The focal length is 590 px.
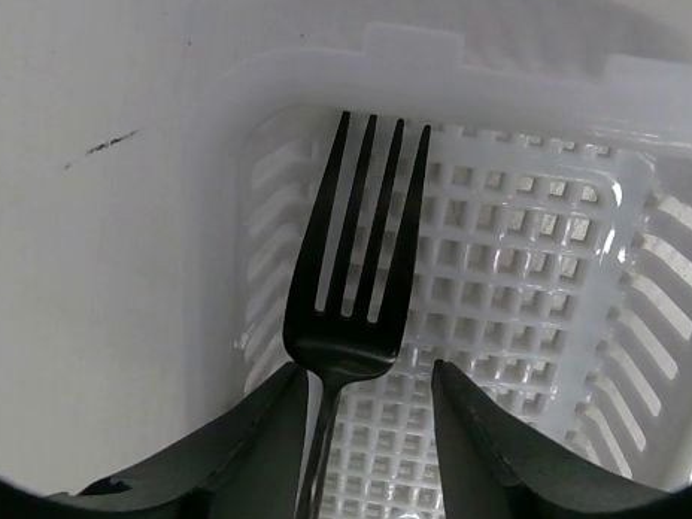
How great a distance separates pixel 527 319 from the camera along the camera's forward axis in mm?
149

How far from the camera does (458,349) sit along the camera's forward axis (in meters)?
0.154

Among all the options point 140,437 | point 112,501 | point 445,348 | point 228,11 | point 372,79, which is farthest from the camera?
point 140,437

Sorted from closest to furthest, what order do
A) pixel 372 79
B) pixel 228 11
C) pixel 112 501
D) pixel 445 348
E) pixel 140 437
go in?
pixel 112 501
pixel 372 79
pixel 228 11
pixel 445 348
pixel 140 437

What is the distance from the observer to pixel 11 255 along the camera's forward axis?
0.164m

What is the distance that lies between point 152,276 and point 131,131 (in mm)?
38

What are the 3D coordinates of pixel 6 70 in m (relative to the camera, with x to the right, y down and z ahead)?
(-0.079, -0.044, 0.144)

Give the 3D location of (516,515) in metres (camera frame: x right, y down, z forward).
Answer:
(0.018, 0.028, 0.060)

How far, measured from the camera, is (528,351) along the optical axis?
0.152 m

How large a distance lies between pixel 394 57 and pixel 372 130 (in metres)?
0.035

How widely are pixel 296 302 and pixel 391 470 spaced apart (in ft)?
0.224

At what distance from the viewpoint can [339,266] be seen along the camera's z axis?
0.136 m

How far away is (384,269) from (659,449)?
0.078m

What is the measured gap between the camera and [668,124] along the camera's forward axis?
0.312 feet

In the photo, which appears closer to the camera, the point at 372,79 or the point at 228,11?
the point at 372,79

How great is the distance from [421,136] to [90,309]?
104 millimetres

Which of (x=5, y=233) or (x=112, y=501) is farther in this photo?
(x=5, y=233)

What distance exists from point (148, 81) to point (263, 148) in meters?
0.034

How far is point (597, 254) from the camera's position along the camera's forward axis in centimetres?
14.1

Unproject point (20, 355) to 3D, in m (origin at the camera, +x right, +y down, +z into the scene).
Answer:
(-0.098, 0.029, 0.177)

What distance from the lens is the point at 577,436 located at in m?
0.158

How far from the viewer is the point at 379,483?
0.174 metres
